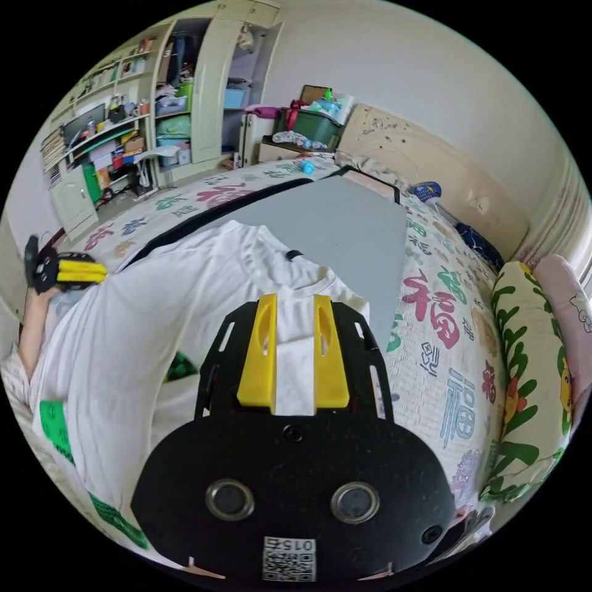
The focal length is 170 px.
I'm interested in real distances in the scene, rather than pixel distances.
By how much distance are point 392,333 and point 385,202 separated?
0.868 metres

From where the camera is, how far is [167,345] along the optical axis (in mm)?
225

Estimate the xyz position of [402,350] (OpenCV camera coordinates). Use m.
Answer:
(0.221, 0.105, 0.311)

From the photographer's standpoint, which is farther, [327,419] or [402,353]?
[402,353]

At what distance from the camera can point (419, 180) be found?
49.24 inches

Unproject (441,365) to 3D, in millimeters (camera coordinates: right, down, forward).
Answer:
(344, 155, 307)

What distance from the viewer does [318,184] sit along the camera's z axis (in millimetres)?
755

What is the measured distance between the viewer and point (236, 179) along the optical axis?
26.56 inches

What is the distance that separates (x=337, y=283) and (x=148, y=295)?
0.373 meters

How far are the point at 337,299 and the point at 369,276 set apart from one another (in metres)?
0.149

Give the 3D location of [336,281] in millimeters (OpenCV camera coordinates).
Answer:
(81, -36, 342)

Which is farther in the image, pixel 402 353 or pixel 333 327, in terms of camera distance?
pixel 402 353

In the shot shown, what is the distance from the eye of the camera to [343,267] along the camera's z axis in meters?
0.412

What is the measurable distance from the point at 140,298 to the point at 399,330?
0.538 m

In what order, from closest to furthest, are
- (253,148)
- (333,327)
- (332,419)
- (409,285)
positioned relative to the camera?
1. (332,419)
2. (333,327)
3. (409,285)
4. (253,148)

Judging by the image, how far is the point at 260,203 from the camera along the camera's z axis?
0.528m

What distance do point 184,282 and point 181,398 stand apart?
20.9cm

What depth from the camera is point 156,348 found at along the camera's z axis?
217 mm

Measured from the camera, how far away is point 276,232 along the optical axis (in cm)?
44.3

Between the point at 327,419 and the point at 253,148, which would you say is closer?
the point at 327,419

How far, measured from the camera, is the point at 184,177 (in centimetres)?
173.9

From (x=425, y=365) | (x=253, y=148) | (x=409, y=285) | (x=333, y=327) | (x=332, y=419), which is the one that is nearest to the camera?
(x=332, y=419)

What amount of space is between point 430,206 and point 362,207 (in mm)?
1187
